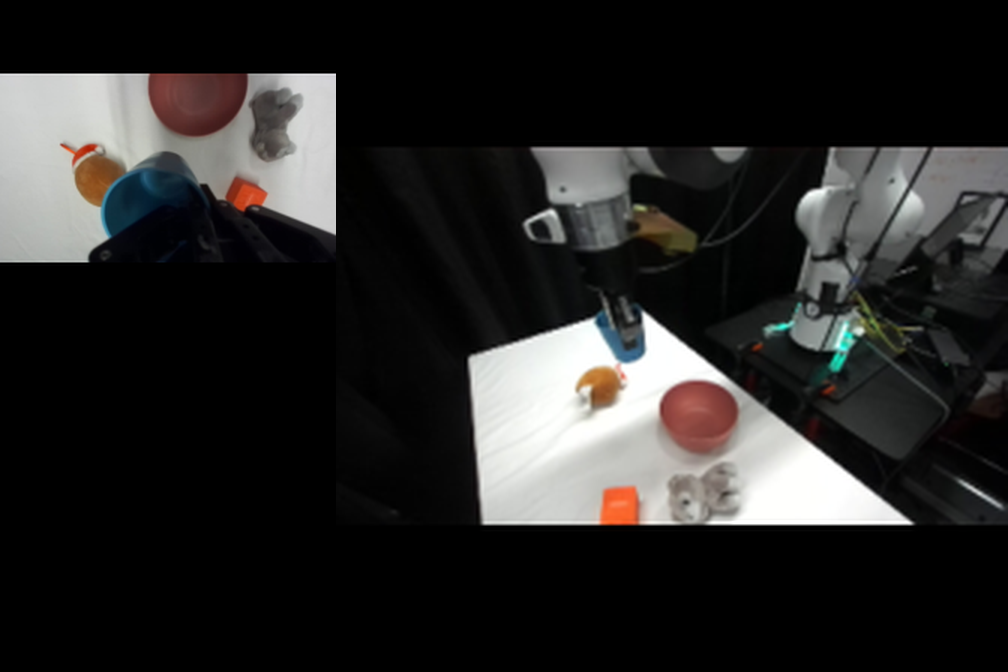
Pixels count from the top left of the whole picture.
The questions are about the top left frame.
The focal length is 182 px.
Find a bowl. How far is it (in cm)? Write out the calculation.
Pixel: (197, 101)
Opposite edges: (152, 105), (240, 105)
Size in pixels = 240 − 152 = 88 px
Real size ≈ 17.0 cm
Distance = focal length × real size / size in pixels = 182 × 17.0 / 88 = 35.2 cm
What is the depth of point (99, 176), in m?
0.362
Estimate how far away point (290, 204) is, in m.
0.422
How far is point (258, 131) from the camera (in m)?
0.367
